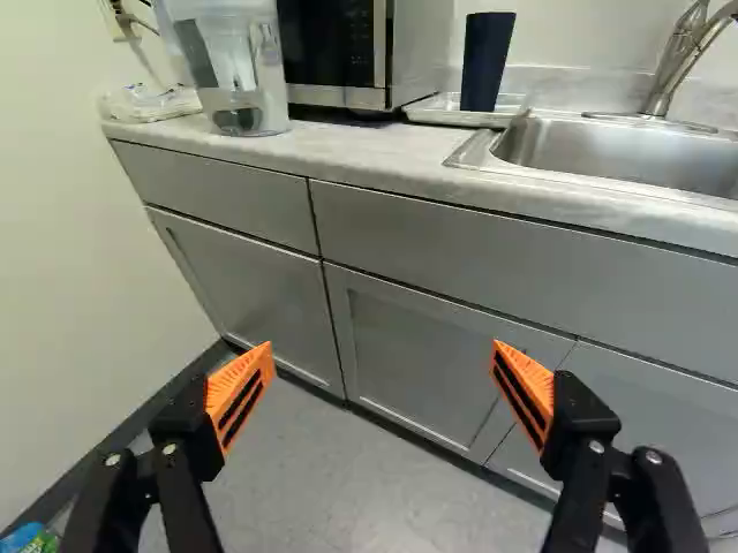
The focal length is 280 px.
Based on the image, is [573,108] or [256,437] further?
[256,437]

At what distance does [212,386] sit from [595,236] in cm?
38.1

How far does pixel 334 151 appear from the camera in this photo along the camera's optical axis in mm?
429

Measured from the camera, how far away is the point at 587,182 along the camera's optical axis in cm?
31.0

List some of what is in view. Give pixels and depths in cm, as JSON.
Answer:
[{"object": "desk", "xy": [381, 156], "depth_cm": 40.5}, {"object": "tray", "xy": [444, 112], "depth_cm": 52.5}, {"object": "gray cabinets", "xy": [431, 334], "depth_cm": 55.0}, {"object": "sink", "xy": [623, 153], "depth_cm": 57.6}, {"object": "microwave", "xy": [416, 52], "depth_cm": 56.3}]

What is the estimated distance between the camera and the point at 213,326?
106.9 cm

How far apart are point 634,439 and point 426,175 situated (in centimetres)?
57.0

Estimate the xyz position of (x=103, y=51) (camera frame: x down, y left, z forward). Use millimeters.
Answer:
(-538, 627, 590)

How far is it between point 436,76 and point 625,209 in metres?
0.623

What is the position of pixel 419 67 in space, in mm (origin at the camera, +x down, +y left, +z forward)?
(-479, -89, 593)

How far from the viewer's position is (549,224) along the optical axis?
32.0 cm

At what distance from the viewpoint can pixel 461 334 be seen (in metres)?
0.513

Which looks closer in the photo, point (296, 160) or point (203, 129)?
point (296, 160)

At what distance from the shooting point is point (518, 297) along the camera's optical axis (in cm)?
39.5

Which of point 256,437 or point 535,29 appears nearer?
point 535,29

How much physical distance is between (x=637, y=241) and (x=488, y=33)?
1.476 feet

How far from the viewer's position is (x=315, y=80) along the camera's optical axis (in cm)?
53.8

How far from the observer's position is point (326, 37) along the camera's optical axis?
483 mm
